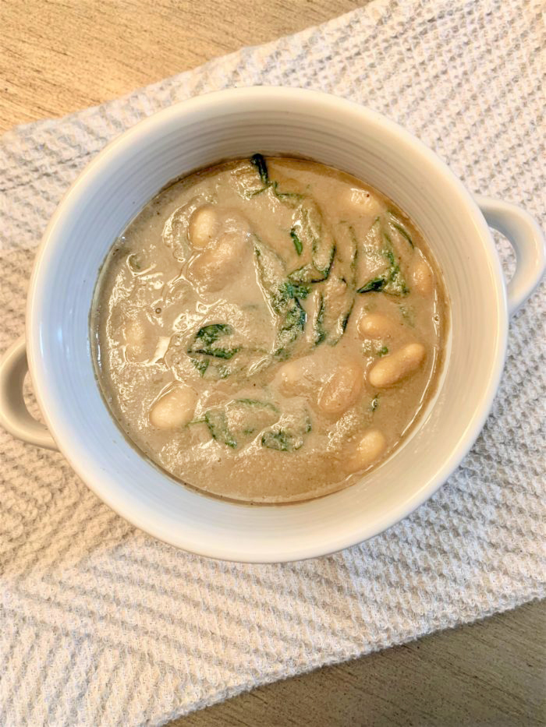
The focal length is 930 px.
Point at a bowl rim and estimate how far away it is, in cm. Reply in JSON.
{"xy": [42, 292], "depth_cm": 25.3}
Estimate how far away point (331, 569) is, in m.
0.32
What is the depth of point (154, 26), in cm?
32.1
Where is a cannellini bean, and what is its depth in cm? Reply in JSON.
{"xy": [396, 365], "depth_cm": 27.0}
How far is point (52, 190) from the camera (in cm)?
31.5
